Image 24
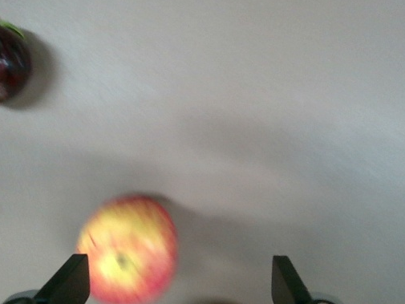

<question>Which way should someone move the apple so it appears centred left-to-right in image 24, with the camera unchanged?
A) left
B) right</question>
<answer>B</answer>
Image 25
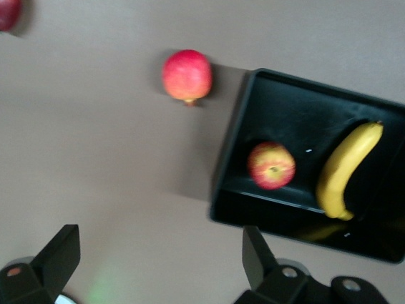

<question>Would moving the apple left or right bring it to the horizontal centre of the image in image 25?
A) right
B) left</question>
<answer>B</answer>
